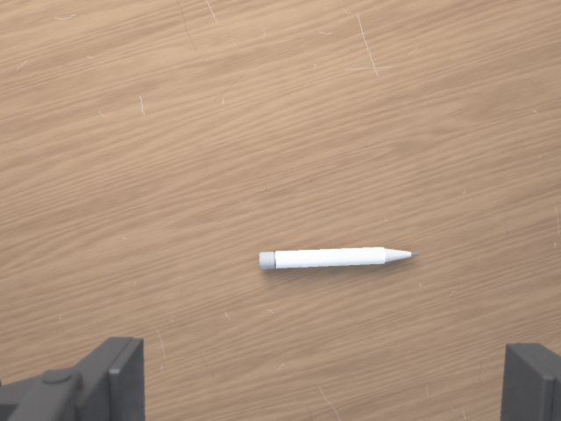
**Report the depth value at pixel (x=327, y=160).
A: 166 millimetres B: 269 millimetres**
B

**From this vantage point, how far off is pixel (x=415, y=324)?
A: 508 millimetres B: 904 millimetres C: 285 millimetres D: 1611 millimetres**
C

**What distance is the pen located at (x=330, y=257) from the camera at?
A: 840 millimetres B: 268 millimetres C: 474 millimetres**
B

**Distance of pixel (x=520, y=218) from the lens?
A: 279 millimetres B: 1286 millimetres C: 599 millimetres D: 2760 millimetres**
A

